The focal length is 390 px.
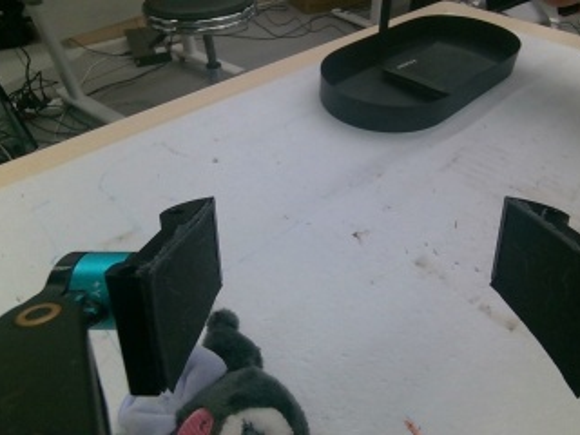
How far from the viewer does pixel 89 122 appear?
1.577m

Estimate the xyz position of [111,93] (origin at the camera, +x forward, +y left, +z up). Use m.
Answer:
(1.759, 0.770, 0.540)

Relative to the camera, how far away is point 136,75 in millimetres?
1890

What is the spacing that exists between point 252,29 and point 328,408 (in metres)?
2.376

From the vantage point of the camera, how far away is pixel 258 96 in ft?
1.486

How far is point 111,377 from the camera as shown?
221mm

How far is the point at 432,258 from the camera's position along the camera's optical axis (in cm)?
27.0

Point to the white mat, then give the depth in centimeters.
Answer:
[345,272], 26.5 centimeters

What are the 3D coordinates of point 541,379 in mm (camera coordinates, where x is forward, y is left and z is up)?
(205, -138, -90)

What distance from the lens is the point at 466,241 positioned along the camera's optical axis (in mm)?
280

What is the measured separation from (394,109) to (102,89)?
1.757 meters

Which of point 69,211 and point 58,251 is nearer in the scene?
point 58,251

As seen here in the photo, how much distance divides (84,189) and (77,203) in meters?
0.018

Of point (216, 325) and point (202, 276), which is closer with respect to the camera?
point (202, 276)

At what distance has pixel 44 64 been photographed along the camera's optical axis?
185.3 cm

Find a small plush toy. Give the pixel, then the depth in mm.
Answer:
[229, 403], 154 mm

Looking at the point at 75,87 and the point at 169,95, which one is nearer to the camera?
the point at 75,87

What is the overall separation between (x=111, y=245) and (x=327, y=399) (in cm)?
18.8

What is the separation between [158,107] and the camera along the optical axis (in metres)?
0.448
